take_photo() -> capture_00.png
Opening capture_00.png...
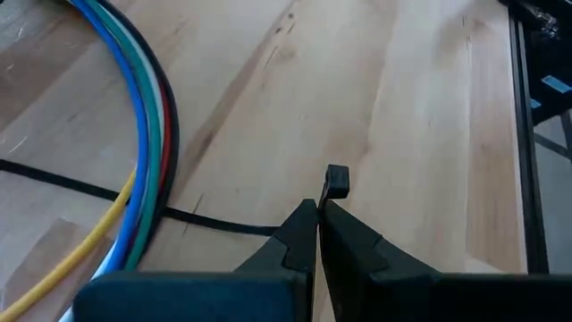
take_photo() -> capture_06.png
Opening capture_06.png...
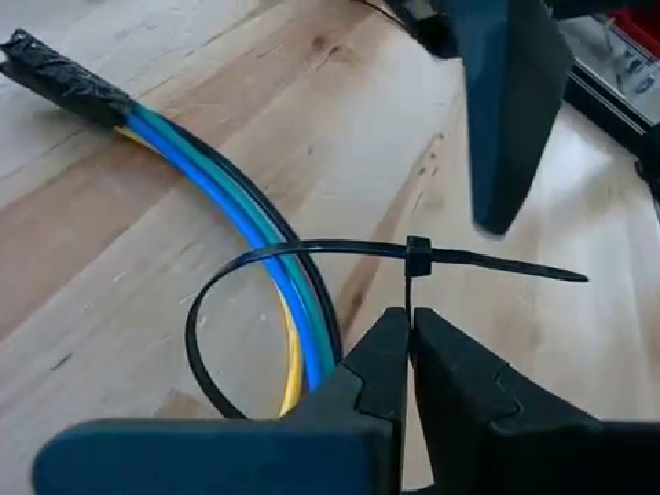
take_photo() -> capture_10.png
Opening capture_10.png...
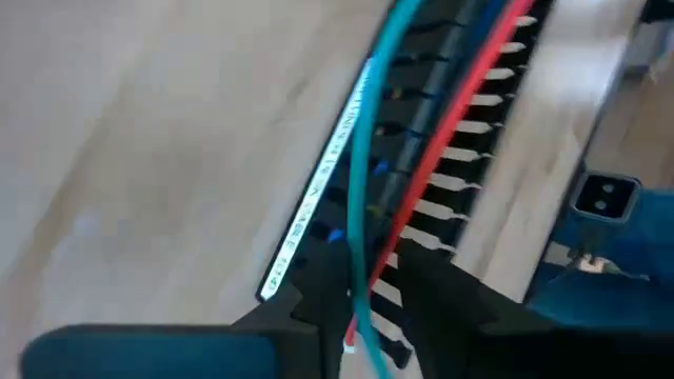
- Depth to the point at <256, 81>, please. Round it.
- 12 cm
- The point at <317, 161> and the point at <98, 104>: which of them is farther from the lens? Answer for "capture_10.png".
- the point at <317, 161>
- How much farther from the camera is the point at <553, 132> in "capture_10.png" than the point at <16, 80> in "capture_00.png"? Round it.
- 15 cm
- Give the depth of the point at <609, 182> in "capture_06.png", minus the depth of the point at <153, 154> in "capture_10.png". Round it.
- 28 cm
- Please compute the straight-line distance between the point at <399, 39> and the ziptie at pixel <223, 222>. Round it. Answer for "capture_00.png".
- 22 cm
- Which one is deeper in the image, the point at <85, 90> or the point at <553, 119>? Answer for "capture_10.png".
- the point at <553, 119>
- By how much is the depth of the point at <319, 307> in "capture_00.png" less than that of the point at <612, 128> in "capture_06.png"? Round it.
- 31 cm
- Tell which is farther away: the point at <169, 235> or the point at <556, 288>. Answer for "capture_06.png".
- the point at <556, 288>
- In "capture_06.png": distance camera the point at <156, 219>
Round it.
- 16 cm
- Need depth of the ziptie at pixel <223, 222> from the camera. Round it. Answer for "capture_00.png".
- 15 cm
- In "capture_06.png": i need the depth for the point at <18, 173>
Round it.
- 15 cm
